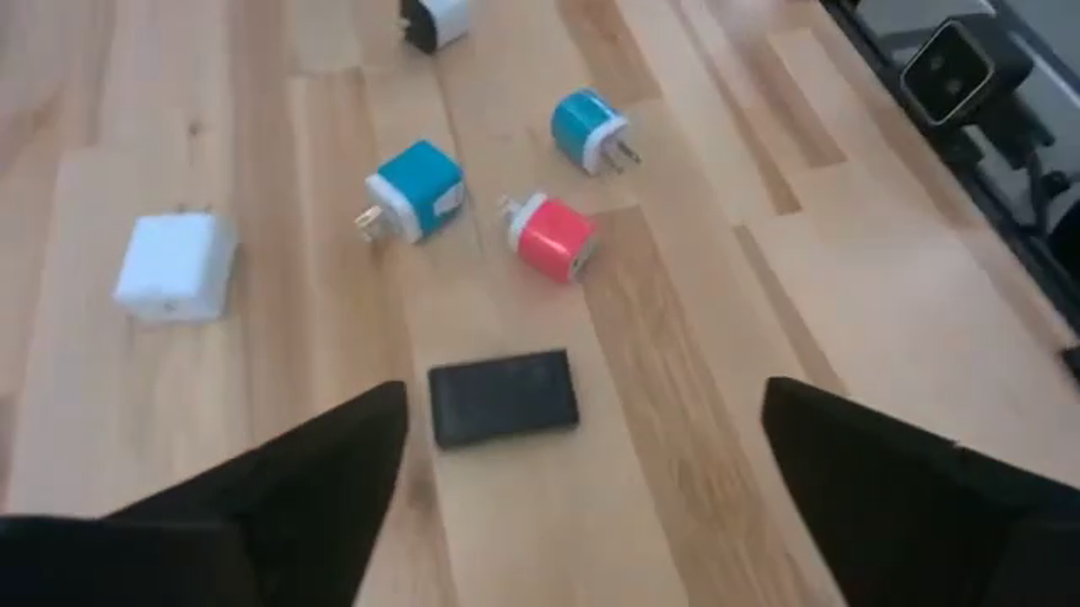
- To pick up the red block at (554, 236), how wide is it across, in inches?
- Best guess: 1.3 in.
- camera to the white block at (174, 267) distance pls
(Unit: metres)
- About 0.248 m.
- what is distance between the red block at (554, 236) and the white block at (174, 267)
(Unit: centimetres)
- The distance is about 17.5 cm.
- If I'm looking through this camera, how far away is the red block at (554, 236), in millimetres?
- I'd estimate 257 mm.
